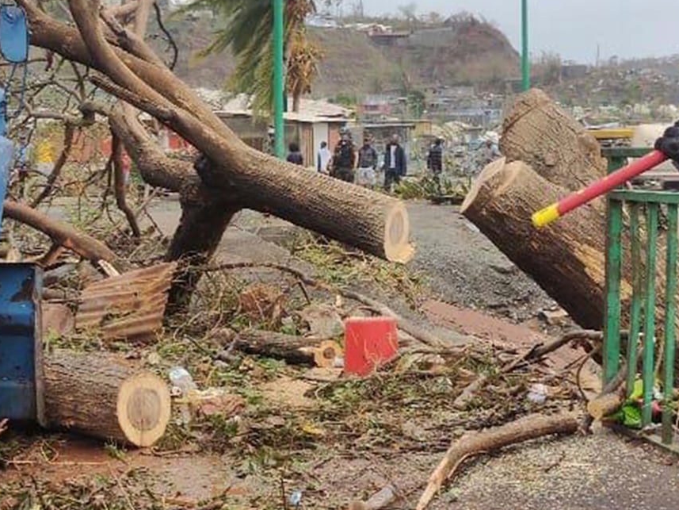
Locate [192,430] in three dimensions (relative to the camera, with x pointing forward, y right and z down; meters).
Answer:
(5.68, -0.74, 0.88)

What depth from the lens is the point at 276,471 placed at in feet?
16.3

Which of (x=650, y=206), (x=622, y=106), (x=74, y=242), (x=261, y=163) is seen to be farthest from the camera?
(x=622, y=106)

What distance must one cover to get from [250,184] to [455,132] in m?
35.1

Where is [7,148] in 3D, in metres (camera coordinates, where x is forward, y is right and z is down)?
(4.83, -1.39, -0.44)

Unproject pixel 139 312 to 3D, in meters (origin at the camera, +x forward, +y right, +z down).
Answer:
(7.80, -1.37, 0.39)

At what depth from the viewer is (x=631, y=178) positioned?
2.79 metres

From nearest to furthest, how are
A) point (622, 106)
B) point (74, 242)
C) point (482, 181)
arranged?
point (482, 181) → point (74, 242) → point (622, 106)

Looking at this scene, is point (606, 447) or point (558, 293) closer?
point (606, 447)

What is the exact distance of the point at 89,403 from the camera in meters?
5.29

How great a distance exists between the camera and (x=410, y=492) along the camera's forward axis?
451 cm

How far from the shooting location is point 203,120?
7.80m

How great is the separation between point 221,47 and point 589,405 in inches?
998

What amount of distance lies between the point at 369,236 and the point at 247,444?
204cm

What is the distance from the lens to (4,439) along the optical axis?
537 centimetres

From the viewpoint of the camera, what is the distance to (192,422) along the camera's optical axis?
18.9ft

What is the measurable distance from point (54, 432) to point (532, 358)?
266 cm

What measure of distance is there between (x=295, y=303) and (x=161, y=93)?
2065 mm

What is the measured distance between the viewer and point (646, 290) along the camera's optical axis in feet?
15.6

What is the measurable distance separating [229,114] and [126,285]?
28.1 metres

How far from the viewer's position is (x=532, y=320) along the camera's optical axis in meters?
13.7

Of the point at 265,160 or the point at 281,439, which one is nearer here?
the point at 281,439
